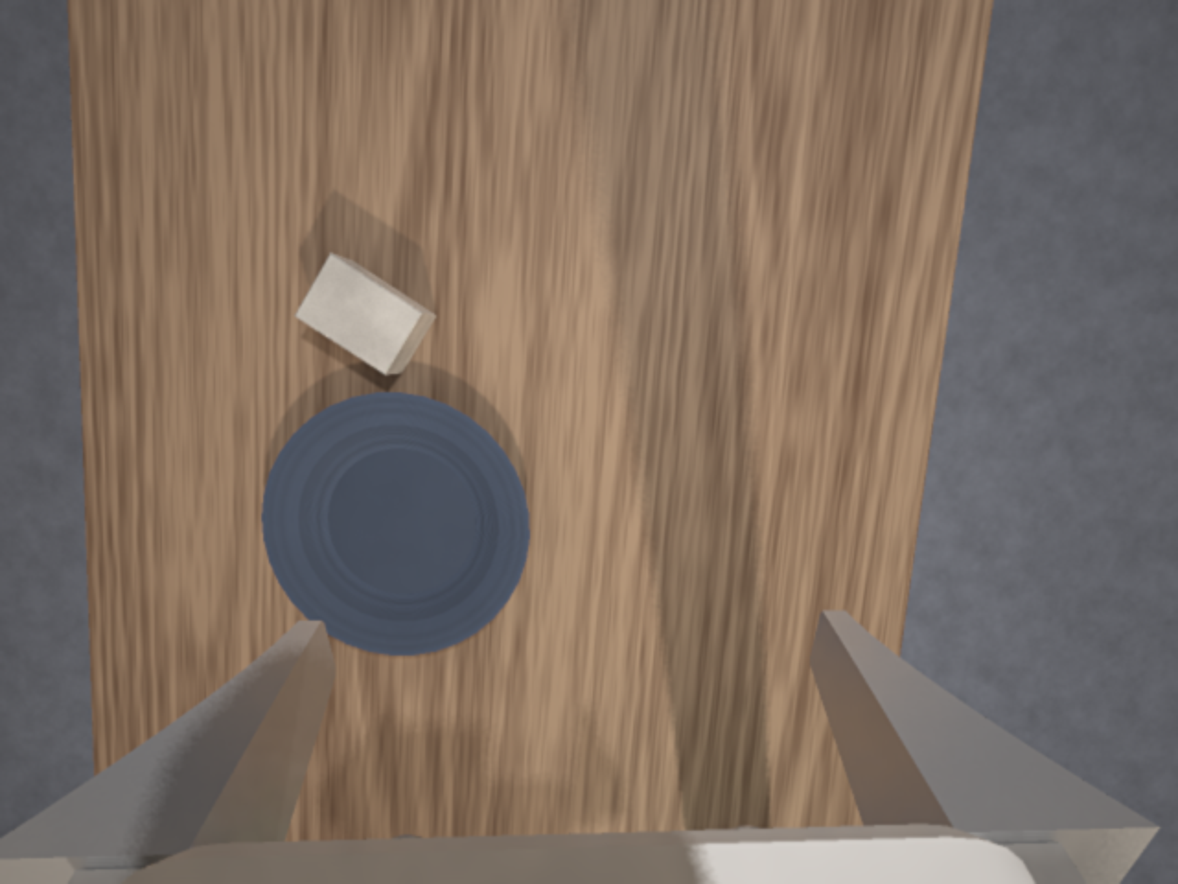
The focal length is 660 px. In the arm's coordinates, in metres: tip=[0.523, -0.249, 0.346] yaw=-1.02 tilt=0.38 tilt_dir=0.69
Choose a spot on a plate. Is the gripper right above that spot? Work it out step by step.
Plate: at (396, 523)
Going straight down, the gripper lands at: (598, 430)
Error right in the image: about -0.138 m
Error up in the image: about -0.063 m
Image right, in the arm's axes = (cos(yaw), sin(yaw)) = (cos(-1.02), sin(-1.02)) = (0.523, -0.852)
Image up, in the arm's axes = (-sin(yaw), cos(yaw)) = (0.852, 0.523)
Move = error right * image right + error up * image up = -0.138 * (0.523, -0.852) + (-0.063) * (0.852, 0.523) = (-0.126, 0.085) m
Target = tip + move = (0.523, -0.249) + (-0.126, 0.085) = (0.397, -0.164) m
Distance to move = sqrt((-0.126)^2 + 0.085^2) = 0.152 m
Lined up (within 0.02 m)? 0.152 >= 0.02, so no
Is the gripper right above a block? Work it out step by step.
Block: at (365, 315)
Going straight down, the gripper lands at: (598, 430)
Error right in the image: about -0.141 m
Error up in the image: about 0.076 m
Image right, in the arm's axes = (cos(yaw), sin(yaw)) = (cos(-1.02), sin(-1.02)) = (0.523, -0.852)
Image up, in the arm's axes = (-sin(yaw), cos(yaw)) = (0.852, 0.523)
Move = error right * image right + error up * image up = -0.141 * (0.523, -0.852) + 0.076 * (0.852, 0.523) = (-0.009, 0.160) m
Target = tip + move = (0.523, -0.249) + (-0.009, 0.160) = (0.514, -0.089) m
Distance to move = sqrt((-0.009)^2 + 0.160^2) = 0.160 m
Lined up (within 0.02 m)? 0.160 >= 0.02, so no
